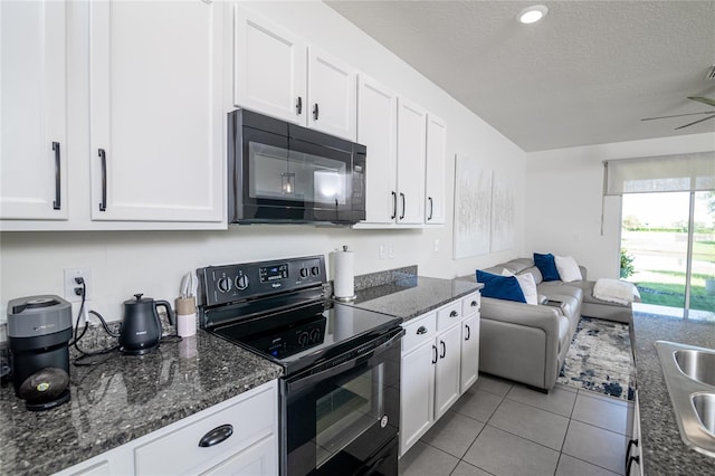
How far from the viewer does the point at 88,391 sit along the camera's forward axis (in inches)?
34.9

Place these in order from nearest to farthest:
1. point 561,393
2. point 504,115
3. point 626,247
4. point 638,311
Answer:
1. point 638,311
2. point 561,393
3. point 504,115
4. point 626,247

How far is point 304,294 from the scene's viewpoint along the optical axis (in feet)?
6.05

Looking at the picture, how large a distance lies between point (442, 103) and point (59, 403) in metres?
3.48

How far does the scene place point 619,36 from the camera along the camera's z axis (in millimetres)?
2295

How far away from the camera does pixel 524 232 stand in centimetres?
625

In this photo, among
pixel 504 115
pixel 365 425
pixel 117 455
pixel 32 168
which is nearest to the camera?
pixel 117 455

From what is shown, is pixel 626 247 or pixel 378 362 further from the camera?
pixel 626 247

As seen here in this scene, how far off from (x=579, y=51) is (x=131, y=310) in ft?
10.8

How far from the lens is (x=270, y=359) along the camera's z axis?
1107 millimetres

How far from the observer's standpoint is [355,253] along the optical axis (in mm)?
2297

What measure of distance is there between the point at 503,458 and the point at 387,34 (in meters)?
2.88

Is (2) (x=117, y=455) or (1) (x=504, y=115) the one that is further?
(1) (x=504, y=115)

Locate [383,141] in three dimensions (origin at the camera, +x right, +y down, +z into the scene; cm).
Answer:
(17, -62, 210)

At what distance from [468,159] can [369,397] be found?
3.17 metres

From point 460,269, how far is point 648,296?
3.79m

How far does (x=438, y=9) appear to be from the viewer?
79.4 inches

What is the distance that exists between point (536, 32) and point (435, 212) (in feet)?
4.67

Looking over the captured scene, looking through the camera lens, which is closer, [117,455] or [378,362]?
[117,455]

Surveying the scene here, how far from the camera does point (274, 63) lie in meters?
1.45

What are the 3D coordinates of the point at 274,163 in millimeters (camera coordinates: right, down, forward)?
(-358, -319, 1398)

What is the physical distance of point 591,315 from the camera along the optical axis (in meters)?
4.72

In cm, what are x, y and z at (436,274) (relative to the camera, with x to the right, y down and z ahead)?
(80, 37, 330)
